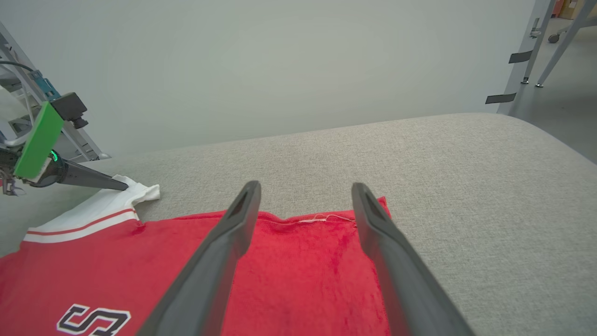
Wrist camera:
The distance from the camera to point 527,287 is 16 cm.
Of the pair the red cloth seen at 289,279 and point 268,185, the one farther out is point 268,185.
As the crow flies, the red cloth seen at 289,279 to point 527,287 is 18 cm.
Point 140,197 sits 28 cm from the camera.
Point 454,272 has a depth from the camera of 17 cm.
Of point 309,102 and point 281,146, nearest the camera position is point 281,146.
